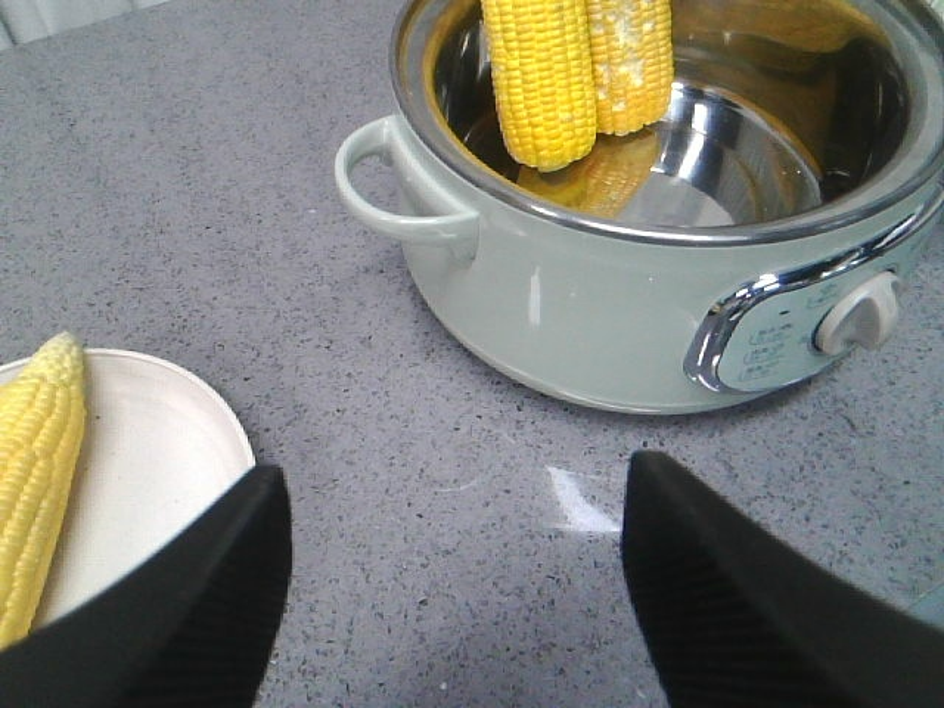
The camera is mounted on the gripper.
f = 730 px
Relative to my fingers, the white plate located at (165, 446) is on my left.
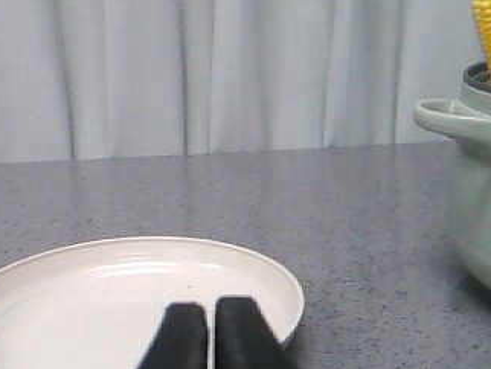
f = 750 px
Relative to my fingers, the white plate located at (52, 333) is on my left.
